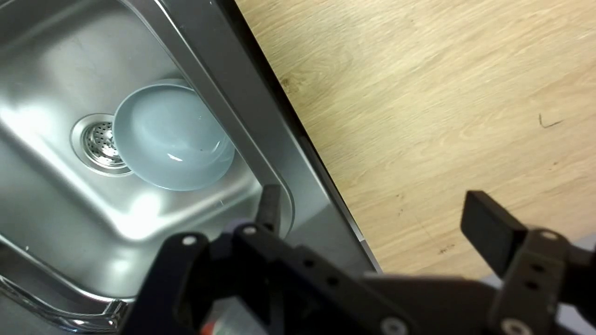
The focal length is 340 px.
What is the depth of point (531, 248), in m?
0.11
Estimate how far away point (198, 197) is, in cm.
67.7
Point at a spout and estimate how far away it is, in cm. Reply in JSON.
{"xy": [51, 318], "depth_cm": 42.2}
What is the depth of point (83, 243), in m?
0.63
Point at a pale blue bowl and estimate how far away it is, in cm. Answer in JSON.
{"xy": [174, 135], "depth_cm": 60.1}
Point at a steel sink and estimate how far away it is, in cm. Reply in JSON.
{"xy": [51, 61], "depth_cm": 51.4}
